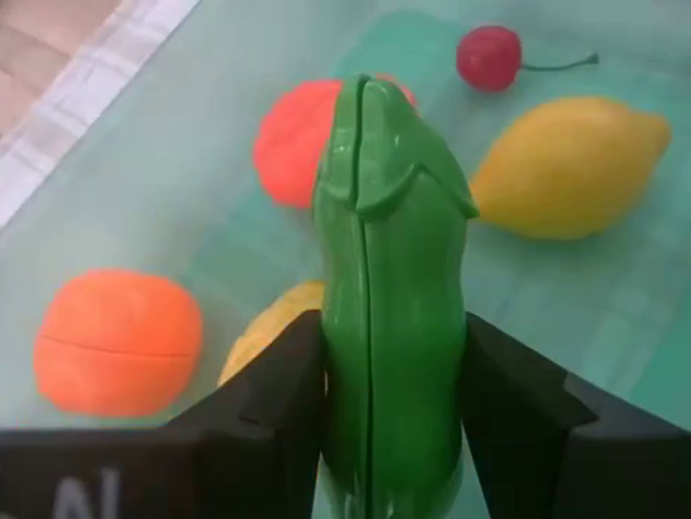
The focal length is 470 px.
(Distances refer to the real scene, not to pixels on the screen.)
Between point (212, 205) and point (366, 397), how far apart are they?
0.155 m

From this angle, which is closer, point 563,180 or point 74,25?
point 563,180

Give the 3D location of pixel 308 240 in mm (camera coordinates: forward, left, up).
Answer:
(195, 15, 8)

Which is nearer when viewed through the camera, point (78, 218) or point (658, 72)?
point (658, 72)

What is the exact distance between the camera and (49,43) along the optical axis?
1.040 ft

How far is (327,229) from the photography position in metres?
0.089

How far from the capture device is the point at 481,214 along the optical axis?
16.0cm

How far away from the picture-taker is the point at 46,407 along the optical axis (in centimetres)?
19.9

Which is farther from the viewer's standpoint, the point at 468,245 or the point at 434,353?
the point at 468,245

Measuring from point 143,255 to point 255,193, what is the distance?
6.0 cm

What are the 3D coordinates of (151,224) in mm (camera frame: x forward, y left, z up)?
(222, 92, 17)

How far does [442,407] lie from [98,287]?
12.1cm

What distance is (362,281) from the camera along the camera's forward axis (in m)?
0.083

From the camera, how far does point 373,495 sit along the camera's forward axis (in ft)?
0.277

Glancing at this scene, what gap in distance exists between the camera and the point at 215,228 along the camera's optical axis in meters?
0.210

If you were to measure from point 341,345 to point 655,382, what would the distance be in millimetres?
115

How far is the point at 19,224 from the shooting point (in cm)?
24.9

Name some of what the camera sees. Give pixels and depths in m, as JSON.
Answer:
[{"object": "cherry", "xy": [490, 54], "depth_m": 0.176}, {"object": "green cucumber", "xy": [387, 260], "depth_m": 0.083}, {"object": "lemon", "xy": [569, 165], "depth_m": 0.140}]
